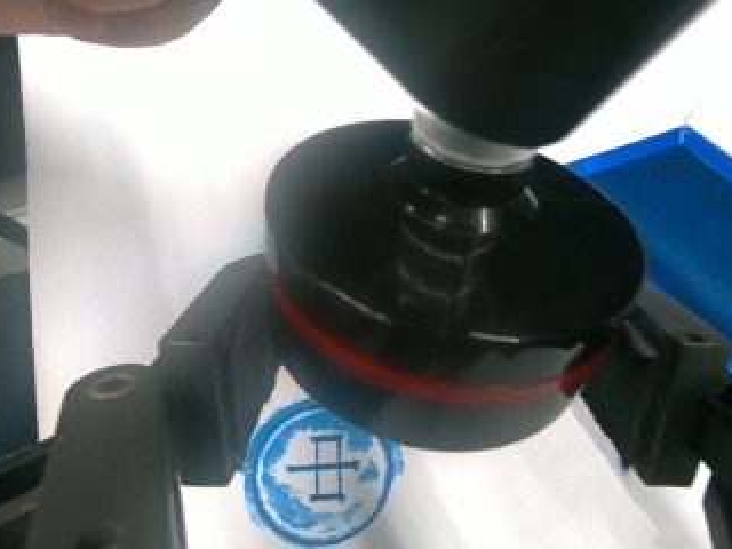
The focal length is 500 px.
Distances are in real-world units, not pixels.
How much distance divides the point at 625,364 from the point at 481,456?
0.270 feet

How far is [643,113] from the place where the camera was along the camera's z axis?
24.9 centimetres

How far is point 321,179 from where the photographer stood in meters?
0.071

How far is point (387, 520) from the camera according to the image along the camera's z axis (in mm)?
133

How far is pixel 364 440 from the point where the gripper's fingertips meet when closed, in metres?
0.056

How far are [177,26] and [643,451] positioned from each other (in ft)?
0.426

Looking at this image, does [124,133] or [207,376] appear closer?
[207,376]

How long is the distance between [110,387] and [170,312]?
0.119 metres

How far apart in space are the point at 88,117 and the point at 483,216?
0.256m

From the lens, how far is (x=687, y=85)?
26.5 centimetres

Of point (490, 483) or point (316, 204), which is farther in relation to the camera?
point (490, 483)

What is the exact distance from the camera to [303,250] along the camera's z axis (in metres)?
0.061

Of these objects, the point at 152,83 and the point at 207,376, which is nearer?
the point at 207,376

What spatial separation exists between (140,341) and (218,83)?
0.532 feet

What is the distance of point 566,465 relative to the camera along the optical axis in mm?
140

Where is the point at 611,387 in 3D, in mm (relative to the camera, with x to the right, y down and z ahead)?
(37, 17, 74)

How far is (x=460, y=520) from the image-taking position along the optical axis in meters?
0.132

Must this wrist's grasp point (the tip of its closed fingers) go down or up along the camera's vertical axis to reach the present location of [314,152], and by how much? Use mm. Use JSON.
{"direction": "up", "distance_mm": 25}

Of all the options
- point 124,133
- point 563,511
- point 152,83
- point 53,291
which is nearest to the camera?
point 563,511

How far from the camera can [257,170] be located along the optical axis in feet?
0.739

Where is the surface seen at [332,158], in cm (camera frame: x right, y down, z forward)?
(-0.5, -1.7, 7.5)

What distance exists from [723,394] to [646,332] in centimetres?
1.2

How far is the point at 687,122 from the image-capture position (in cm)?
24.3

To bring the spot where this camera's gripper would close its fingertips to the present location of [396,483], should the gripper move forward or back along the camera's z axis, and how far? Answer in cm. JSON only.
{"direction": "forward", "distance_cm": 2.7}

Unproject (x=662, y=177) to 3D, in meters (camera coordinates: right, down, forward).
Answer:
(0.120, -0.039, 0.197)

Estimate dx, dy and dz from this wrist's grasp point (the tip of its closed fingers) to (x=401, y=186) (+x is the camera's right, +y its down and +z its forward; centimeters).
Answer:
(-0.8, -1.8, -4.6)

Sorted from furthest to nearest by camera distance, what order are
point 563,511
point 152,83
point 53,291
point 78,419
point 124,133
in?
point 152,83 > point 124,133 > point 53,291 > point 563,511 > point 78,419
